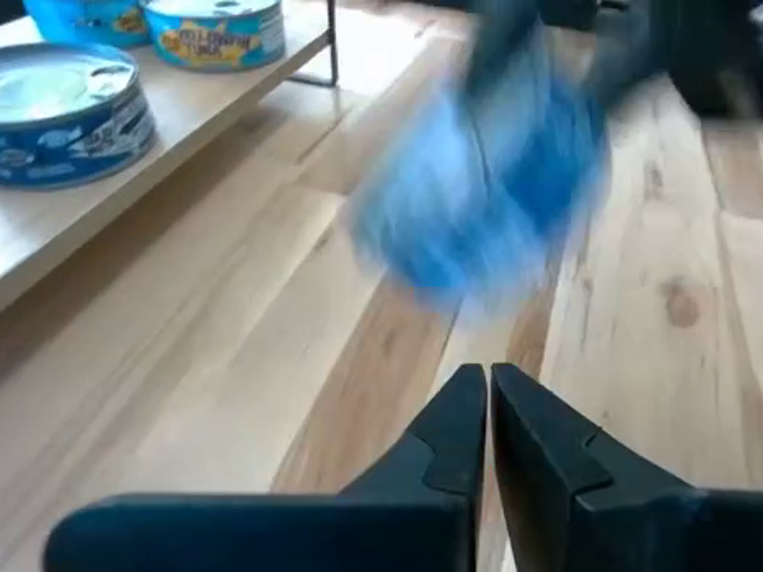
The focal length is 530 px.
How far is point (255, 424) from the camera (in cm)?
21.0
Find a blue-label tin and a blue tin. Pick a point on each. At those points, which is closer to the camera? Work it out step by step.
Blue-label tin: at (217, 35), depth ~ 31.4 cm
Blue tin: at (36, 108), depth ~ 22.2 cm
Compare the depths: 22.2 < 31.4
Closer to the camera: blue tin
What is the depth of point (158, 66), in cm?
33.1
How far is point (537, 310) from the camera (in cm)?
26.5
